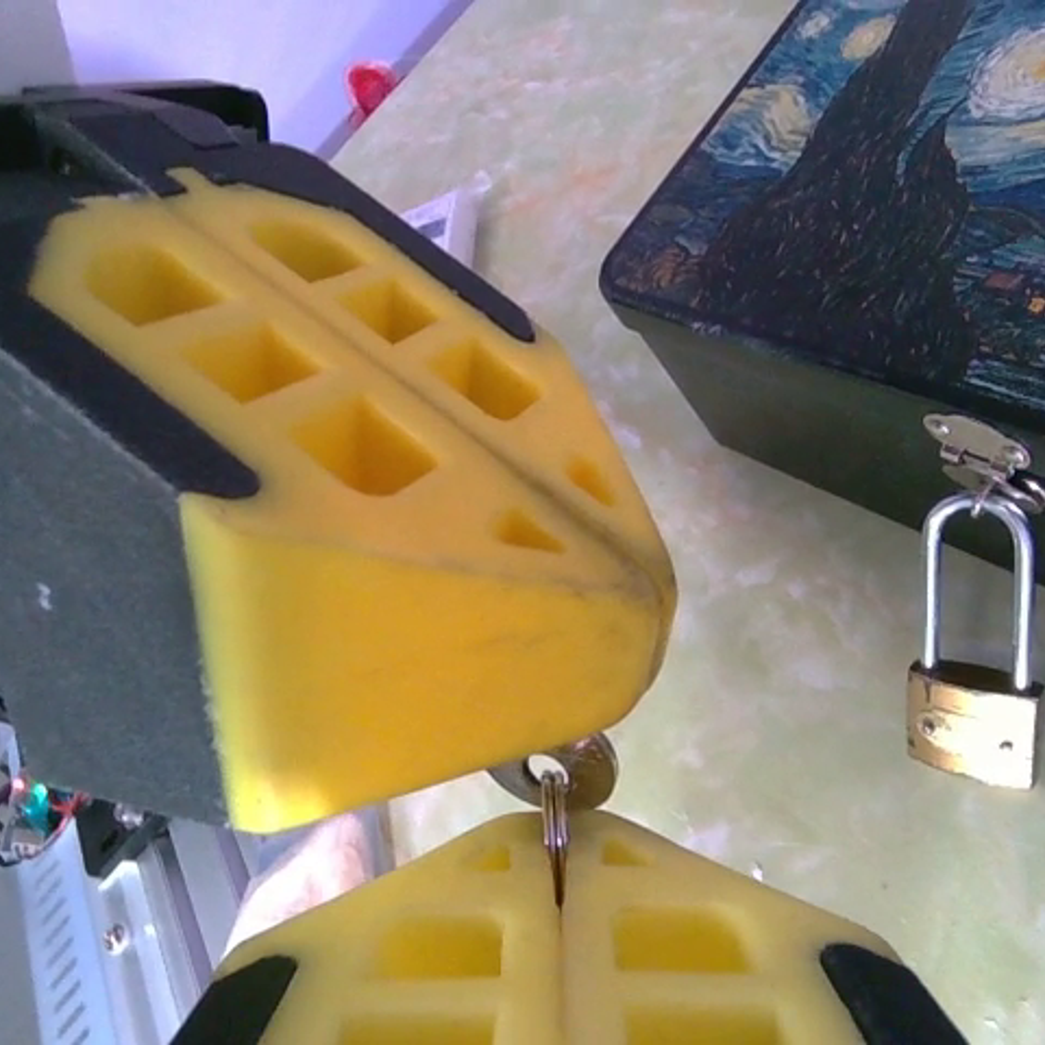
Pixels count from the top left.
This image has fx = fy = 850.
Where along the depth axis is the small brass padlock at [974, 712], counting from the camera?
~20.2 cm
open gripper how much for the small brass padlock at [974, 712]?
~2.4 cm
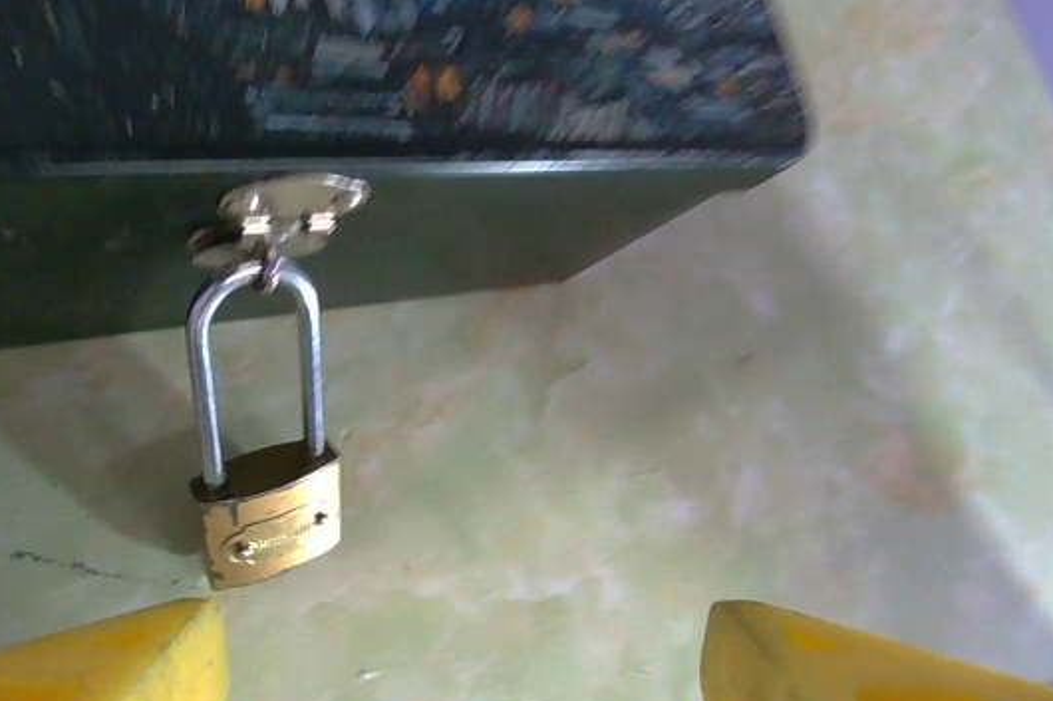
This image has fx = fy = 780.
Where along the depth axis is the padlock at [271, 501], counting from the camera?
~15.5 cm
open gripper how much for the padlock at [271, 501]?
~2.4 cm
